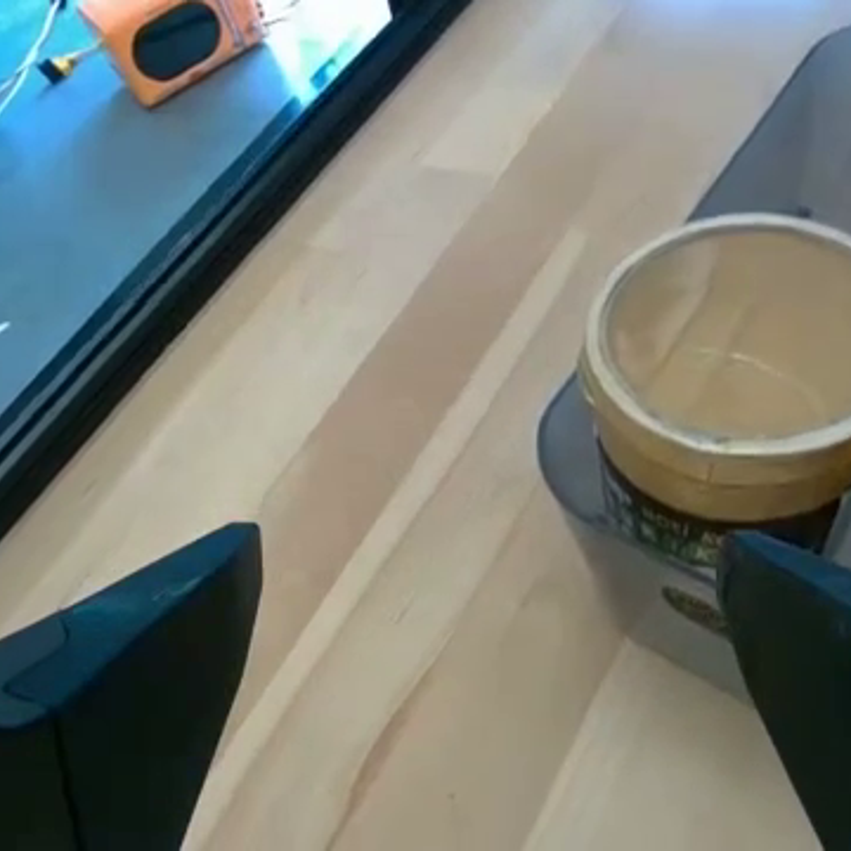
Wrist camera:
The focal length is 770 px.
Distance, please: fingertips to the tan lid at (752, 355).
[A] 10 mm [B] 37 mm [C] 71 mm [D] 20 mm
=> C
